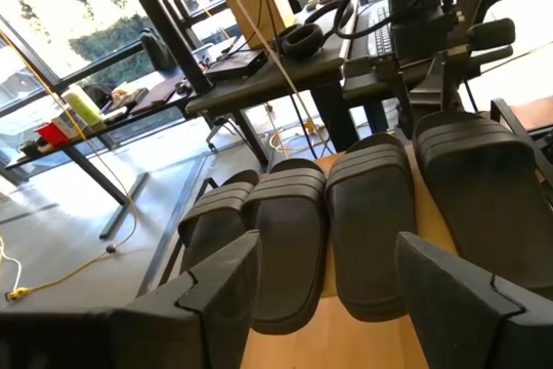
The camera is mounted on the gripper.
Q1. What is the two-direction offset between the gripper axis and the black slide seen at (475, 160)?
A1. right: 6.0 inches / down: 1.0 inches

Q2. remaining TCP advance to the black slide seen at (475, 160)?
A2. about 7.9 inches

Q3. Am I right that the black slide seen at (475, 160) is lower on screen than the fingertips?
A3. no

